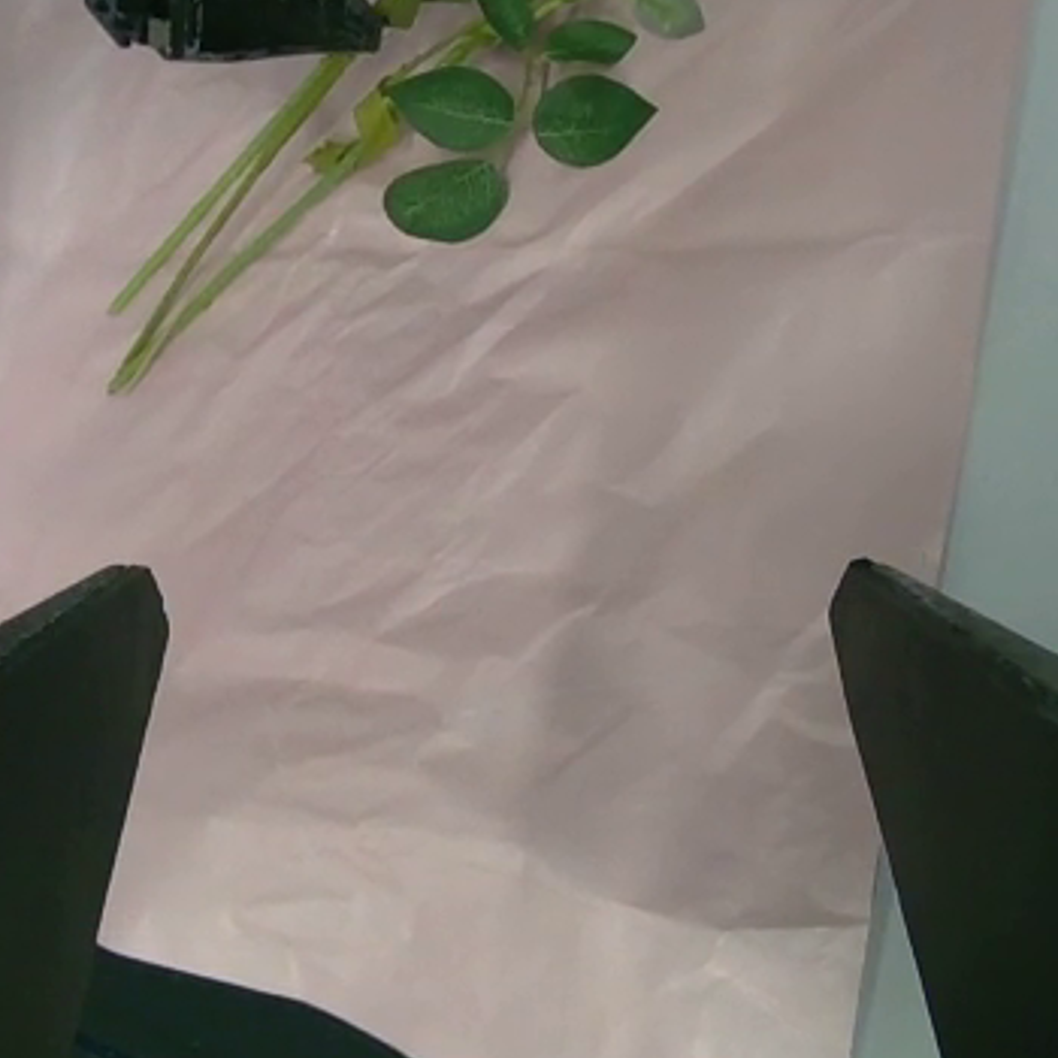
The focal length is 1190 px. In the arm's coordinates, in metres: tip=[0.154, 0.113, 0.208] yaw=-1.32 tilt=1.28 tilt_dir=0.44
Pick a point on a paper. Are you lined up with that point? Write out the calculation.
Paper: pixel (500, 518)
Where the gripper would land if lowered straight down: (902, 728)
Offset right in the image: about -0.117 m
Offset up in the image: about 0.073 m
Image right, in the arm's axes = (cos(yaw), sin(yaw)) = (cos(-1.32), sin(-1.32)) = (0.248, -0.969)
Image up, in the arm's axes = (-sin(yaw), cos(yaw)) = (0.969, 0.248)
Move = offset right * image right + offset up * image up = -0.117 * (0.248, -0.969) + 0.073 * (0.969, 0.248) = (0.042, 0.131) m
Target = tip + move = (0.154, 0.113) + (0.042, 0.131) = (0.196, 0.244) m
Length of the move = sqrt(0.042^2 + 0.131^2) = 0.138 m
Lined up (within 0.02 m)? 0.138 >= 0.02, so no
